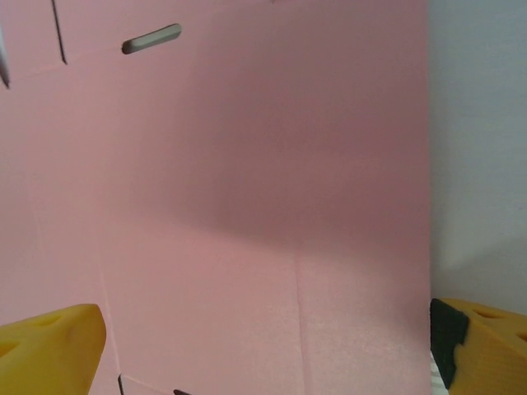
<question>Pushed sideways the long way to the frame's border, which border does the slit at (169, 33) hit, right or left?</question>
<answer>right</answer>
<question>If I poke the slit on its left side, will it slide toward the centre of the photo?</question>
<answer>yes</answer>
